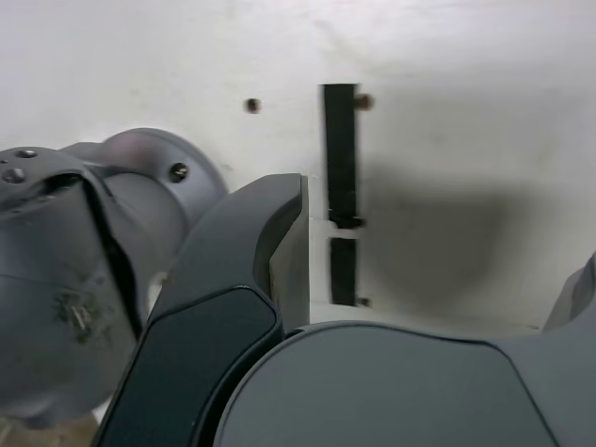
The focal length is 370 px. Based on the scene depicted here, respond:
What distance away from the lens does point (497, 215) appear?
0.695 feet

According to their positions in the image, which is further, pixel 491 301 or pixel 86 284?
pixel 491 301

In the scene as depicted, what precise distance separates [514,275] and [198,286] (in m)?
0.216

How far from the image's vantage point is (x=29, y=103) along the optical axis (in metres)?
0.246

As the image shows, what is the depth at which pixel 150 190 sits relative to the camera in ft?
0.723

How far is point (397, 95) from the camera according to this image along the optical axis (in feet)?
0.635

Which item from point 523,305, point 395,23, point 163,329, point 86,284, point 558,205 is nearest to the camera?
point 163,329

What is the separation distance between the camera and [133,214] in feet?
0.643

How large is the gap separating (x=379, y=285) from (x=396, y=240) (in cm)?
3.7

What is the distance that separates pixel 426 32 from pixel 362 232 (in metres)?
0.116

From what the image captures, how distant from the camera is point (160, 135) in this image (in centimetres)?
23.0

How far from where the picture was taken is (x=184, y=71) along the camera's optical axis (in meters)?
0.212

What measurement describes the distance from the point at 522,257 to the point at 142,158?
24.0 cm

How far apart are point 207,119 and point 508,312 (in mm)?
229

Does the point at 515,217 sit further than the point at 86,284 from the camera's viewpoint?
Yes

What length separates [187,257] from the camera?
0.278 ft

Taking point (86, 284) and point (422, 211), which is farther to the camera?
point (422, 211)

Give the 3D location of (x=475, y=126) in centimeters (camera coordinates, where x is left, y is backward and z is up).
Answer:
(-9.3, -19.2, 5.1)

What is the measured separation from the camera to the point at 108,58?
21.9 centimetres

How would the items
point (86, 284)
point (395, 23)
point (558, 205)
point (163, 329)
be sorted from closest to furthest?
point (163, 329), point (86, 284), point (395, 23), point (558, 205)

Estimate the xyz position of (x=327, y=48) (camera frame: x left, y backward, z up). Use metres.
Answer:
(-0.015, -0.190, 0.091)

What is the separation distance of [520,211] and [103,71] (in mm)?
261

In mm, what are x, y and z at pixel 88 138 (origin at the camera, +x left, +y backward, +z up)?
(144, -249, 58)
